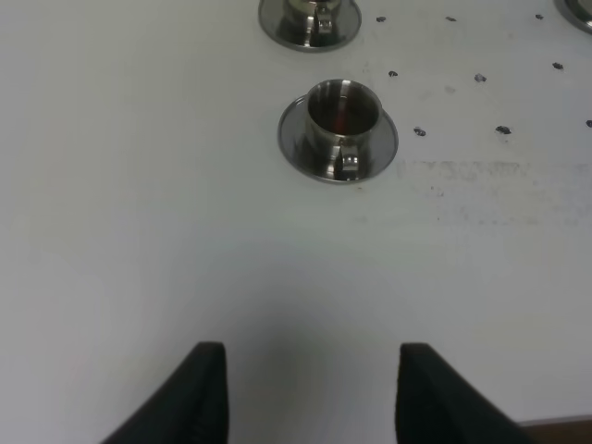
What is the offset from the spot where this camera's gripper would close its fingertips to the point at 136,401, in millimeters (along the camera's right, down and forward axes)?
(-100, 73, 208)

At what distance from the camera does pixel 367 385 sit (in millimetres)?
347

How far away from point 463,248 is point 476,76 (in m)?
0.181

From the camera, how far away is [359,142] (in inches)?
16.07

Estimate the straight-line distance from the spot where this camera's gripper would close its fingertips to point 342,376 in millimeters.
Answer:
235

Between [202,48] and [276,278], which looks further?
[202,48]

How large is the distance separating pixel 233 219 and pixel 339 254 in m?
0.080

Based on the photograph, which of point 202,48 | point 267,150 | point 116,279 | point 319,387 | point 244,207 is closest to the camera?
point 319,387

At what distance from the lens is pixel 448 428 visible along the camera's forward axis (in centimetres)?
9.0

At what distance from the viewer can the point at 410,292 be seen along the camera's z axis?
1.255ft

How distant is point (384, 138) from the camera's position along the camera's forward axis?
0.442 meters

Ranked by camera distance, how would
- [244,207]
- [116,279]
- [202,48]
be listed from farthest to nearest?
[202,48] → [244,207] → [116,279]

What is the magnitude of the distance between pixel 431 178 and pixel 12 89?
0.340 m

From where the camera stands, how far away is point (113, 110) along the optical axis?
449mm

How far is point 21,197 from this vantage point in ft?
1.313

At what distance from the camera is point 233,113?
1.501ft

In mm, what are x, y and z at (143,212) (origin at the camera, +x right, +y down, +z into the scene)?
(-112, -9, 401)

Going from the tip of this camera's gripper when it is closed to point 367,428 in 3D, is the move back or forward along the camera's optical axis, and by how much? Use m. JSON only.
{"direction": "forward", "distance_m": 0.210}

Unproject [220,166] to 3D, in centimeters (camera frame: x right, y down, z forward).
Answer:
(-6.1, -4.5, 42.8)

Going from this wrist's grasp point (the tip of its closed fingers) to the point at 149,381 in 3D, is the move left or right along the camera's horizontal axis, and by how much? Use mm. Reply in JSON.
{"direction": "left", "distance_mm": 94}

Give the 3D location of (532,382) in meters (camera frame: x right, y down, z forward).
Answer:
(0.145, 0.099, 0.356)

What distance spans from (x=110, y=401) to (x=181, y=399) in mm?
265

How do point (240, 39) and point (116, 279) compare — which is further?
point (240, 39)

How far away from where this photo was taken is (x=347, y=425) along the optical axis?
1.095 feet

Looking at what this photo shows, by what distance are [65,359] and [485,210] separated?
306mm

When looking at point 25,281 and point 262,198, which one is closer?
point 25,281

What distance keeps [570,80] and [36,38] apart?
18.47 inches
